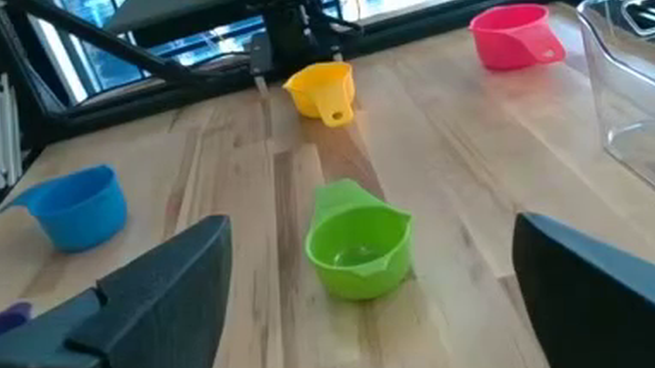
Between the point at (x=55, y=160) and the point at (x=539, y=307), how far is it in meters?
0.718
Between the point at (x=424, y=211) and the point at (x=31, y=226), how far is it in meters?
0.393
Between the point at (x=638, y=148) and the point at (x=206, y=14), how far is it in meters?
0.888
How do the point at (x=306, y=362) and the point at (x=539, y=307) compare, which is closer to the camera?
point at (x=539, y=307)
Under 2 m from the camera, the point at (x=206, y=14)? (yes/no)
Yes.
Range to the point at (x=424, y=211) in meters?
0.412
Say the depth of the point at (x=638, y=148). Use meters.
0.409
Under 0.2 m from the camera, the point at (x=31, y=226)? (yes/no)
No.
